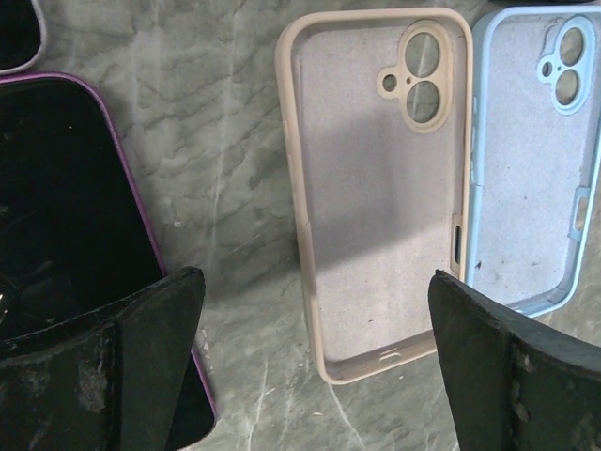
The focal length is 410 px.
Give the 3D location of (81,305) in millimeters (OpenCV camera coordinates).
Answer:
(-72, 26, 138)

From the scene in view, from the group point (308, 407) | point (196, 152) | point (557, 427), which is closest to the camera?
point (557, 427)

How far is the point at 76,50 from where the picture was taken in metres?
0.122

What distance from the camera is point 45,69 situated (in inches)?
4.77

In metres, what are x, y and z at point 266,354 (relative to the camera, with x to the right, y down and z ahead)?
(-0.015, 0.056, 0.177)

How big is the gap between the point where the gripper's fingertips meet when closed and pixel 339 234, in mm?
25

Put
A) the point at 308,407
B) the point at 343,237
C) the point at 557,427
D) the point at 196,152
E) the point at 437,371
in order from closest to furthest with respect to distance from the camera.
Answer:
the point at 557,427
the point at 196,152
the point at 343,237
the point at 308,407
the point at 437,371

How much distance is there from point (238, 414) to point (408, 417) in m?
0.099

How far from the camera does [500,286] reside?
0.208 m

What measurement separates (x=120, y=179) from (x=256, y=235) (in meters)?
0.052

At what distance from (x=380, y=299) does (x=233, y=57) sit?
0.385 feet

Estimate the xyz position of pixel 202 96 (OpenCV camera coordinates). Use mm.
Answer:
(-32, -43, 137)

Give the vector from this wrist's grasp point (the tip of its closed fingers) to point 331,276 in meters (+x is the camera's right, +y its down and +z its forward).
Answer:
(0.008, 0.003, 0.022)

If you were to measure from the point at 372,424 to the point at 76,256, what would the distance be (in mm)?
168

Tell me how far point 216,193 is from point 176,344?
0.174 feet

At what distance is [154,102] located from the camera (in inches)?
5.23

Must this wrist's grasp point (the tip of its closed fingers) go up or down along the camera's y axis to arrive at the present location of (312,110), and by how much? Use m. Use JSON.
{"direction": "up", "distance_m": 0.060}

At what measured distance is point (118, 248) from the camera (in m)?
0.136

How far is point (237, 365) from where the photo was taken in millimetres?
175

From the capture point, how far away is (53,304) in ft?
0.442

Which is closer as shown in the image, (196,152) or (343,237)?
(196,152)

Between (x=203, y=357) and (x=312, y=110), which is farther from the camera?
(x=203, y=357)

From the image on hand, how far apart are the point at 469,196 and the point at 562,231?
0.239 feet

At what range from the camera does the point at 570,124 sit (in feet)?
0.614

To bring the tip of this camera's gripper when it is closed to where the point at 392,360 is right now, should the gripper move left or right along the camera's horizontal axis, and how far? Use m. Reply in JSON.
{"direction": "right", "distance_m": 0.040}

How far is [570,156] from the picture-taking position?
7.59 inches

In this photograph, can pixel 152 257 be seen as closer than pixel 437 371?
Yes
